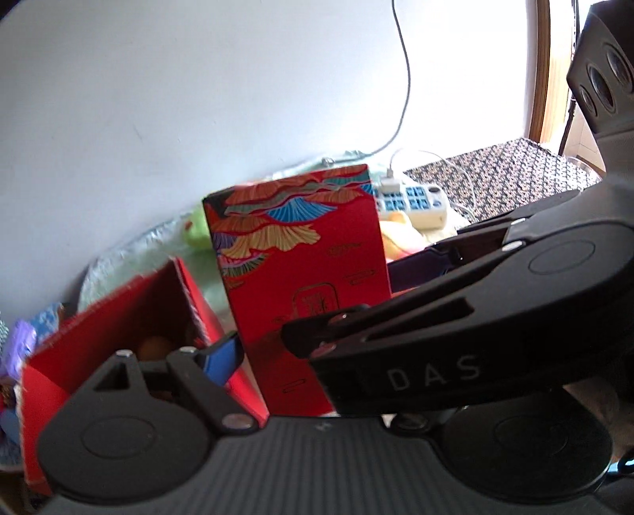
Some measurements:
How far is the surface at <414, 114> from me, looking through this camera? about 73.9 cm
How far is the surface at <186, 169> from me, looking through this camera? about 57.1 cm
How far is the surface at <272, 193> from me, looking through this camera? about 12.0 cm
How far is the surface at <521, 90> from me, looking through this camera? about 84.3 cm
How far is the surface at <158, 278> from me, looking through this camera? about 29.5 cm
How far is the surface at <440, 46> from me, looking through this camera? about 62.4 cm
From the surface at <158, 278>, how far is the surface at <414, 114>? about 76.4 cm
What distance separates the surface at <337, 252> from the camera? about 13.0 cm
